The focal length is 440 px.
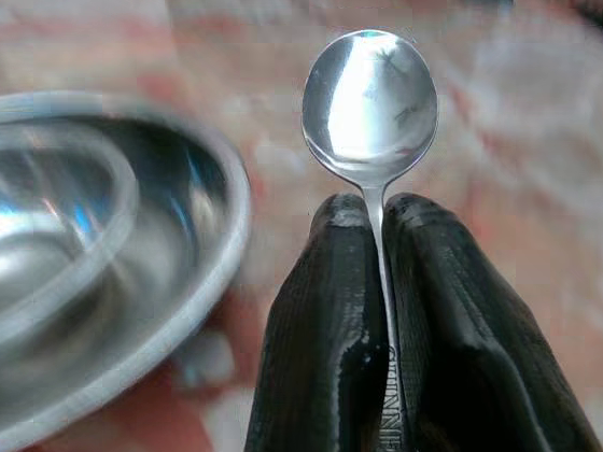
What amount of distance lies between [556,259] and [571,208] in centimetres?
5.0

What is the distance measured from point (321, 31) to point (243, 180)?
28.9 cm

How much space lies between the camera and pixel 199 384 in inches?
5.39

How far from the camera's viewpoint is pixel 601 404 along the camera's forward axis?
139 mm

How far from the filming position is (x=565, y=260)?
0.193 metres

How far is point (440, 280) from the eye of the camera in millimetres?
64

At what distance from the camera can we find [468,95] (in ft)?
1.064

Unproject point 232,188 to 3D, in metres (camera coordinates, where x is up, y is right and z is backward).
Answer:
(0.015, -0.028, -0.174)

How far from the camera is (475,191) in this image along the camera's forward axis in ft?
0.772

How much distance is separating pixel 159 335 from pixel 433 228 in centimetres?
8.6

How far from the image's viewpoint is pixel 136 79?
0.318 m

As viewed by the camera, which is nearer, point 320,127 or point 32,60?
point 320,127

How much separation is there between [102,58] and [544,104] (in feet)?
1.147

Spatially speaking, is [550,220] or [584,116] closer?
[550,220]

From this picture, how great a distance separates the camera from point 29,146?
17.7 centimetres

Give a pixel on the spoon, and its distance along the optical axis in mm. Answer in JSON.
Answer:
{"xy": [370, 106], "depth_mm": 123}

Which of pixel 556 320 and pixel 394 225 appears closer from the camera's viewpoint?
pixel 394 225

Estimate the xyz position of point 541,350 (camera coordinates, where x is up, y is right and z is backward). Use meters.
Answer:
(-0.018, 0.034, -0.060)
